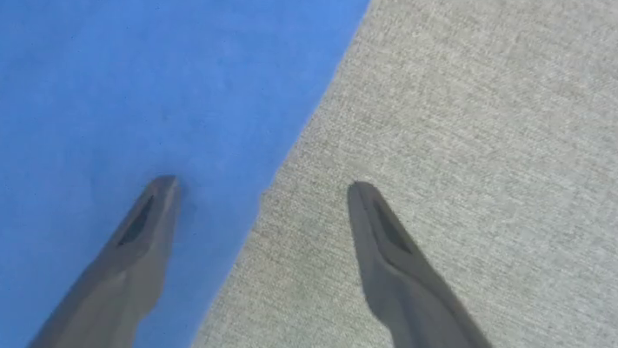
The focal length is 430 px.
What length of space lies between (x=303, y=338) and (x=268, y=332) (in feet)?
0.040

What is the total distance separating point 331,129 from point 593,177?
86mm

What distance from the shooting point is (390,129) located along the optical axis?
0.464 feet

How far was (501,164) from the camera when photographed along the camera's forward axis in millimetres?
147

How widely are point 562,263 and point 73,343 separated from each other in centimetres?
15.0

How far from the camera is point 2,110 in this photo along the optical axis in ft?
0.343

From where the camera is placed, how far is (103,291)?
70 mm

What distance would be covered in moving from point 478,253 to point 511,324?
0.027 meters

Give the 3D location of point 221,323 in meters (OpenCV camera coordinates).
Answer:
(-0.030, 0.051, 0.146)

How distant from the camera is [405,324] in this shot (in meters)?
0.081

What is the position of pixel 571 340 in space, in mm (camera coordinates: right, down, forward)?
(87, 56, 158)

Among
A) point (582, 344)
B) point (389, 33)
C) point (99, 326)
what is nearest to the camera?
point (99, 326)

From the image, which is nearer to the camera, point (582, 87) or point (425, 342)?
point (425, 342)

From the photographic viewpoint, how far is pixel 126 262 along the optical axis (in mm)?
77

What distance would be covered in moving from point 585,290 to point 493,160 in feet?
0.178

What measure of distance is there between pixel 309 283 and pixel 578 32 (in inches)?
4.64

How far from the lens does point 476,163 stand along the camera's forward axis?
0.146 metres

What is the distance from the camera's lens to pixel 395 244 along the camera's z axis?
0.307ft

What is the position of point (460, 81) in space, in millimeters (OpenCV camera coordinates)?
(48, -29, 142)

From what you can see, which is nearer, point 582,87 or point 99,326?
point 99,326

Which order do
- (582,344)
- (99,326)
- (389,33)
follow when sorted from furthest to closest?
1. (582,344)
2. (389,33)
3. (99,326)

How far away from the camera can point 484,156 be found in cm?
14.6
